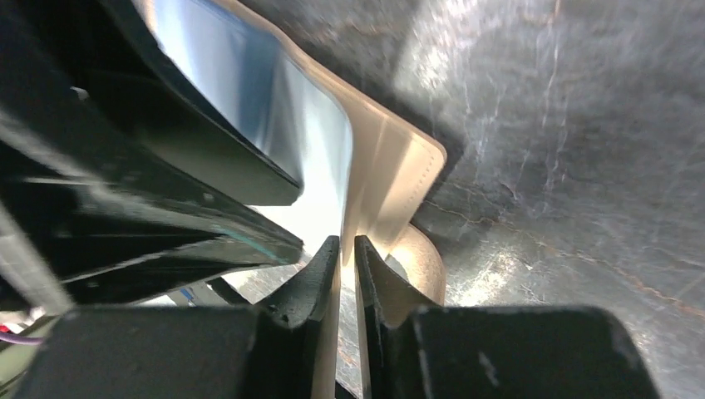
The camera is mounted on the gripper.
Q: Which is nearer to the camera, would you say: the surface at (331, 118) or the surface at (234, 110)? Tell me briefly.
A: The surface at (331, 118) is closer to the camera.
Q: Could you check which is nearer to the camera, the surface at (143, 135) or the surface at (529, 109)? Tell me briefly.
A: It's the surface at (529, 109).
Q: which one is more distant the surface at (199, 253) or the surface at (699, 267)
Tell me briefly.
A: Farther: the surface at (199, 253)
